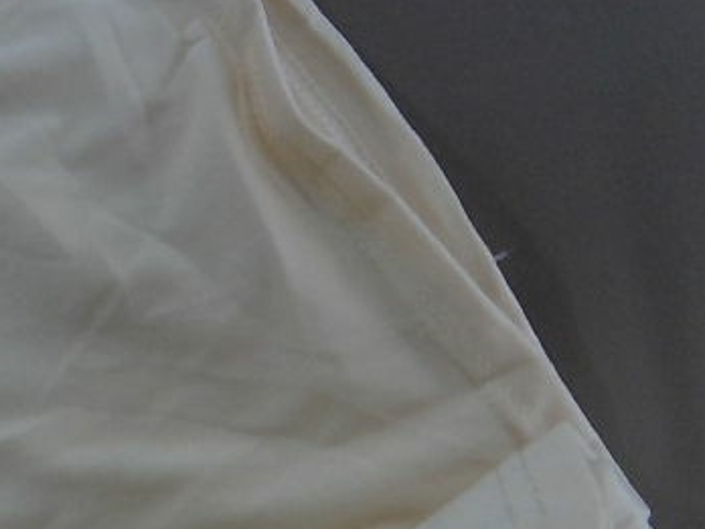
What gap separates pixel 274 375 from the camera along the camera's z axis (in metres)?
0.271

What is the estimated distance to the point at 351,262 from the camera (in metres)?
0.273

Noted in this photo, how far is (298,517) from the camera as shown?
0.268 meters

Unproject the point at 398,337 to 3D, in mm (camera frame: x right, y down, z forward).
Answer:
(13, 21, 267)

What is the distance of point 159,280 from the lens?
280mm

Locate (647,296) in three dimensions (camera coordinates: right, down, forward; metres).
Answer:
(0.080, 0.009, 0.265)

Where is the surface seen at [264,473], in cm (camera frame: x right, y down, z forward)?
(-2.6, 6.1, 27.1)

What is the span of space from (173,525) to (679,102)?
186 millimetres

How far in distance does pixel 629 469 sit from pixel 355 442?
7.6 cm

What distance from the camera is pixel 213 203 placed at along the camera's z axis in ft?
0.916

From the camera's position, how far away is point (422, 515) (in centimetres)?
26.2

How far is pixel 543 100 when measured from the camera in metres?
0.271

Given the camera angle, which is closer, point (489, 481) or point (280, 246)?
point (489, 481)

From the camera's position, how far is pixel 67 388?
11.00 inches

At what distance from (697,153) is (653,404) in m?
0.069

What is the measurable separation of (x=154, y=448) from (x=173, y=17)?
0.131 metres

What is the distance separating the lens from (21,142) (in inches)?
11.16

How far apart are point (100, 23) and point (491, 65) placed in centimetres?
11.9

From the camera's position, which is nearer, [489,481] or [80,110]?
[489,481]

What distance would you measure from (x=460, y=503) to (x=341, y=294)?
6.7 cm
